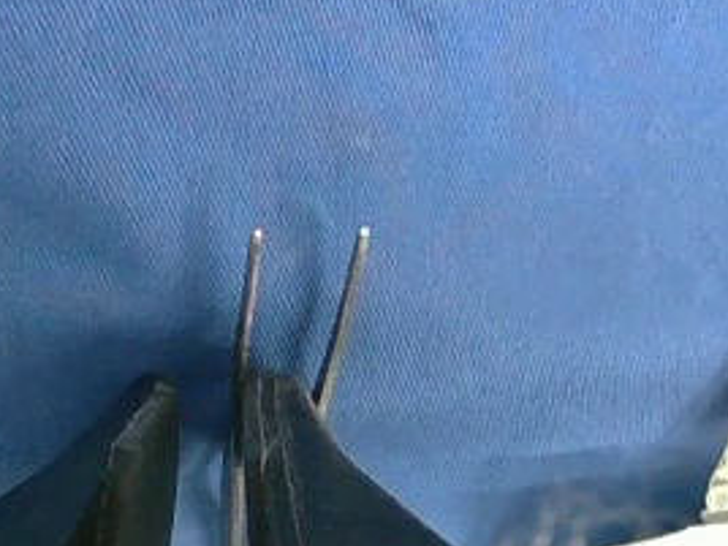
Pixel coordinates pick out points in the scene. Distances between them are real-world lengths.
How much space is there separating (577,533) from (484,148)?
0.085 m

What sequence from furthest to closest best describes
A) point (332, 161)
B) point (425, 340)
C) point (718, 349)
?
point (718, 349) → point (425, 340) → point (332, 161)

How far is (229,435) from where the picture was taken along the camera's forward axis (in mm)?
155

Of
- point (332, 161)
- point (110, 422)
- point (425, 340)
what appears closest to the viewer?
point (110, 422)

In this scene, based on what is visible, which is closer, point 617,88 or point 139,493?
point 139,493

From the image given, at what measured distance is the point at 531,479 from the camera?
0.189 meters

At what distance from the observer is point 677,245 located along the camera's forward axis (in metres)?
0.176

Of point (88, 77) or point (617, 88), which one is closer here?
point (88, 77)

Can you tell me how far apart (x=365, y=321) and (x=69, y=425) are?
1.76 inches

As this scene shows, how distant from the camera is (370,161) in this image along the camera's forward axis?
143mm

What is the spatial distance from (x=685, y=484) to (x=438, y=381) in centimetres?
6.1

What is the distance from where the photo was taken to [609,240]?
0.170m

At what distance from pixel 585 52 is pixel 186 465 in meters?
0.082

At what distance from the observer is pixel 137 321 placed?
0.138 m

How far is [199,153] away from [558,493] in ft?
0.326

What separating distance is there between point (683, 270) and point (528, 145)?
4.2 cm

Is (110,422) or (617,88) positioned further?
(617,88)

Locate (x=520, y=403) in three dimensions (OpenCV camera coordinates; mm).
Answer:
(25, 21, 179)

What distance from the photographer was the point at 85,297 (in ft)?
0.438

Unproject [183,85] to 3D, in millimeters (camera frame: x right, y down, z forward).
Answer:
(-22, -22, 126)

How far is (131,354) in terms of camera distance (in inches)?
5.54

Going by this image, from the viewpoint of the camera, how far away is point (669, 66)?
15.9cm

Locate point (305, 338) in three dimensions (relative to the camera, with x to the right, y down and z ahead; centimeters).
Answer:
(-0.9, 0.9, 15.2)
